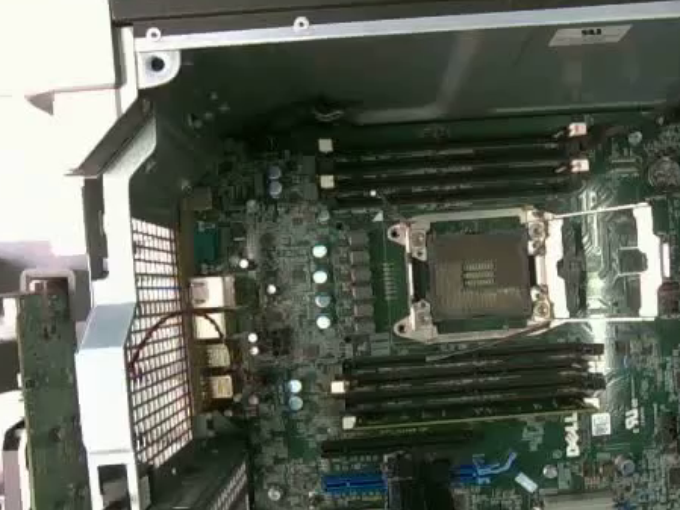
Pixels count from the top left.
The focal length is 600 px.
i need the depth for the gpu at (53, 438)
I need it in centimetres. 31.4
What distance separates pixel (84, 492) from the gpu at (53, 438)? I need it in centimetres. 4.8
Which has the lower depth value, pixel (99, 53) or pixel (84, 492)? pixel (99, 53)
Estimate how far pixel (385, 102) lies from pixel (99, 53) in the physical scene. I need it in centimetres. 15.4
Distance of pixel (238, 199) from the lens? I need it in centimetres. 35.8
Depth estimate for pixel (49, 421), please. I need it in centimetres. 31.2
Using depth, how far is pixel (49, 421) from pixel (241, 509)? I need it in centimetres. 11.0
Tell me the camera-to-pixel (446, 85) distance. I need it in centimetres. 29.9
